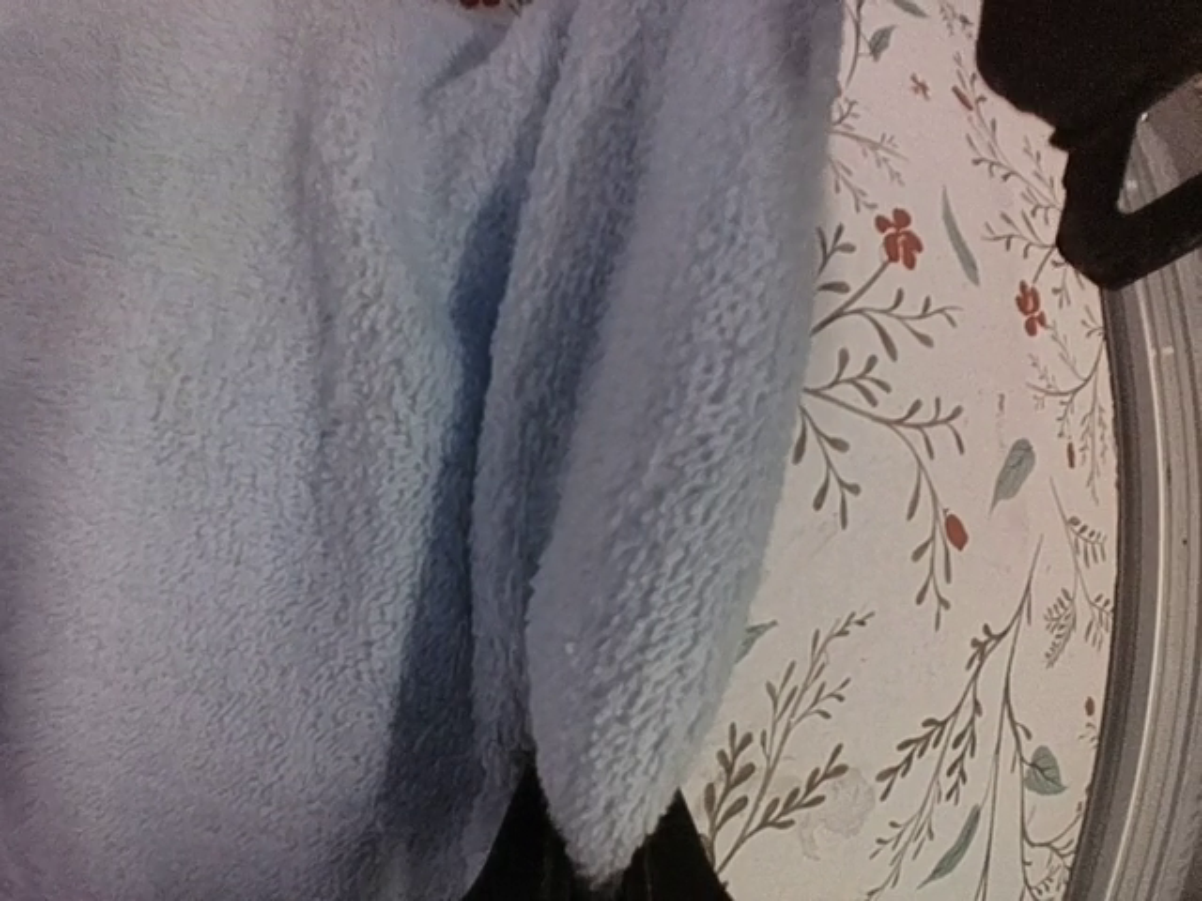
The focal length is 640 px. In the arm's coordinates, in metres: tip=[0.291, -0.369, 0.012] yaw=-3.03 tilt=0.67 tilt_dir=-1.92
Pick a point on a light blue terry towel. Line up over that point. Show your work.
Light blue terry towel: at (406, 301)
Where the gripper would land: (594, 762)
Gap right in the picture ~ -0.031 m
Gap up in the picture ~ 0.071 m
Picture right, in the arm's axes = (cos(yaw), sin(yaw)) = (cos(-3.03), sin(-3.03)) = (-0.994, -0.111)
Picture up, in the arm's axes = (-sin(yaw), cos(yaw)) = (0.111, -0.994)
Move = gap right * picture right + gap up * picture up = -0.031 * (-0.994, -0.111) + 0.071 * (0.111, -0.994) = (0.039, -0.067) m
Goal = tip + move = (0.291, -0.369) + (0.039, -0.067) = (0.330, -0.436) m
Distance to move = sqrt(0.039**2 + (-0.067)**2) = 0.078 m
Lined up to begin with (within 0.02 m)? 0.078 >= 0.02, so no
